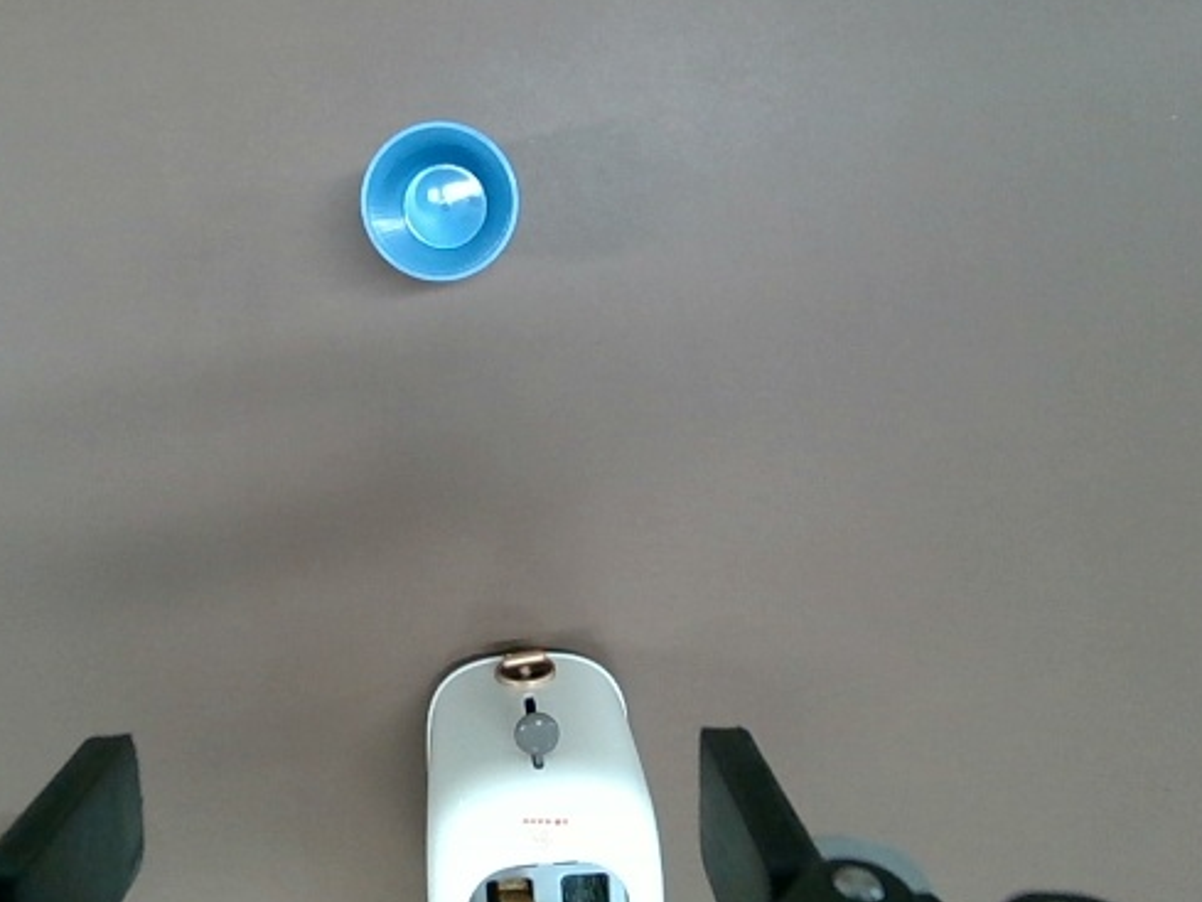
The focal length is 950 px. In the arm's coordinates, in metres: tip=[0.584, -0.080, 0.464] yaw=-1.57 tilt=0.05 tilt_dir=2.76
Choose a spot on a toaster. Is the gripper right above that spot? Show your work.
Toaster: at (532, 817)
Going straight down, the gripper lands at: (473, 377)
Gap right in the picture ≈ 0.032 m
Gap up in the picture ≈ -0.221 m
Picture right, in the arm's axes = (cos(yaw), sin(yaw)) = (cos(-1.57), sin(-1.57)) = (0.001, -1.000)
Picture up, in the arm's axes = (-sin(yaw), cos(yaw)) = (1.000, 0.001)
Move = gap right × picture right + gap up × picture up = 0.032 × (0.001, -1.000) + (-0.221) × (1.000, 0.001) = (-0.221, -0.032) m
Target = tip + move = (0.584, -0.080) + (-0.221, -0.032) = (0.363, -0.112) m
Length of the move = √((-0.221)² + (-0.032)²) = 0.223 m
Lined up (within 0.02 m)? 0.223 ≥ 0.02, so no
